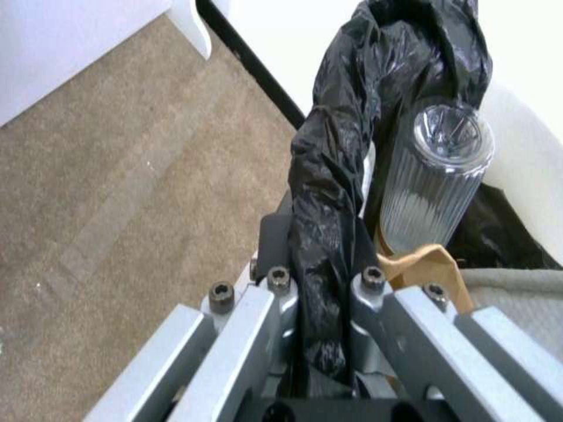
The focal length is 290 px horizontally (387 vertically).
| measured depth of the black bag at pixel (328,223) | 0.11 m. |
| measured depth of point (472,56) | 0.15 m. |
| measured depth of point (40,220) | 0.45 m. |
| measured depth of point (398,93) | 0.15 m. |
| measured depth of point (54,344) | 0.41 m. |
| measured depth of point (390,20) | 0.15 m. |
